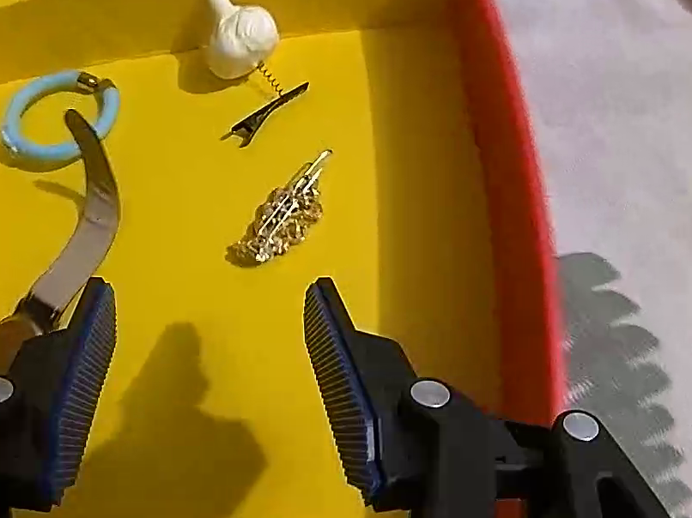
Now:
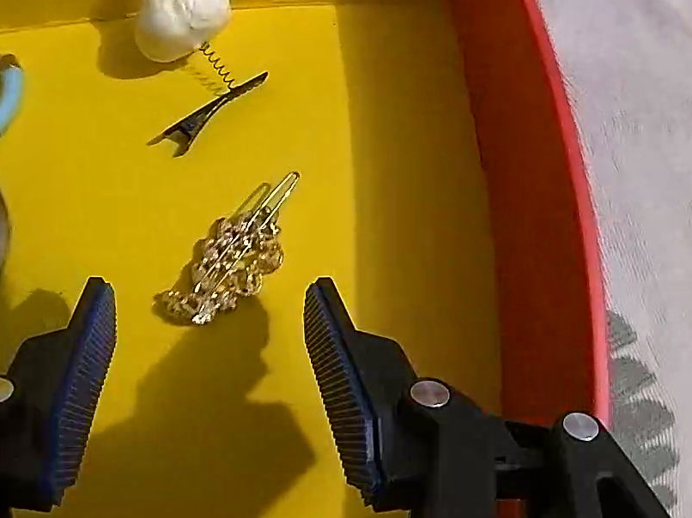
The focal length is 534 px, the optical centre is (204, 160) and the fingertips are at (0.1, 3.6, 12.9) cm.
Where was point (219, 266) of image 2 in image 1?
[274, 221]
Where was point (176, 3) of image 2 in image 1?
[237, 33]
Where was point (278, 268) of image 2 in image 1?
[319, 221]
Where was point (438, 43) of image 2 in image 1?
[437, 55]
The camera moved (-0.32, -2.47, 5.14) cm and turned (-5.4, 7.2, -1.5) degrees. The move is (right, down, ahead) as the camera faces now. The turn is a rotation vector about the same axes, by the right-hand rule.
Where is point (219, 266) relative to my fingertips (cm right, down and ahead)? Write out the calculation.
Same point in image 1: (274, 221)
Lens distortion: small
Corrected for the turn = (274, 221) rotated by (5.4, -7.2, 1.5) degrees = (205, 171)
Shift in y = 171 - 266 = -95 px
Pixels from centre = 171 - 160 = 11 px
Depth = (focal length * move down - pixels from centre * move ahead) / shift = (534 * (-2.47) - 11 * 5.14) / (-95) = (-1318.98 - 56.54) / (-95) = -1375.52 / (-95) = 14.5 cm
Right of the camera = (x - centre x) * depth / focal length = (219 - 204) * 14.5 / 534 = 0.4 cm
Down from the camera = (y - centre y) * depth / focal length = (266 - 160) * 14.5 / 534 = 2.9 cm
From the fingertips = (right, down, depth) - fingertips = (0.4, 2.9, 14.5) - (0.1, 3.6, 12.9) = (0.3, -0.7, 1.6) cm
Between the fingers? no
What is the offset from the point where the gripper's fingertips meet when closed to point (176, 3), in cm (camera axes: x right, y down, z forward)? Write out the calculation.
Same point in image 1: (237, 33)
Lens distortion: too large to triangulate
Depth ≈ 15.9 cm
Right of the camera = (x - centre x) * depth / focal length = (176 - 204) * 15.9 / 534 = -0.8 cm
Down from the camera = (y - centre y) * depth / focal length = (3 - 160) * 15.9 / 534 = -4.7 cm
From the fingertips = (right, down, depth) - fingertips = (-0.8, -4.7, 15.9) - (0.1, 3.6, 12.9) = (-0.9, -8.3, 3.0) cm
Between the fingers? no
